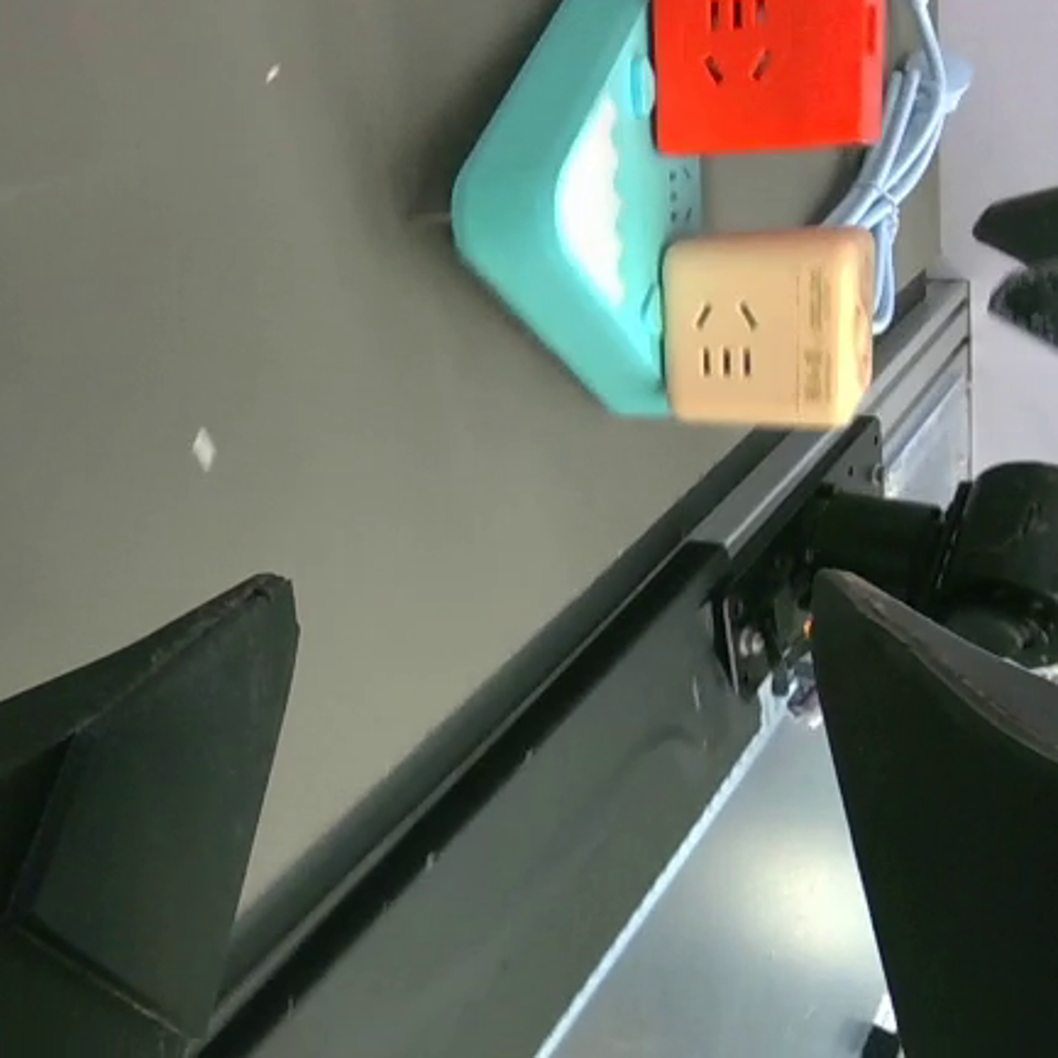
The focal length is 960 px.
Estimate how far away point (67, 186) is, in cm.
18.8
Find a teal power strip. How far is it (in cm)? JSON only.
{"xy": [570, 208], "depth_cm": 24.1}
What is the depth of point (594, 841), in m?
0.378
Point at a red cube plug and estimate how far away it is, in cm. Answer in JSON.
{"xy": [766, 18], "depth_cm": 26.5}
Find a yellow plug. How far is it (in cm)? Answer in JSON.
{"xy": [766, 313], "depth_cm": 28.5}
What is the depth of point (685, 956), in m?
0.467
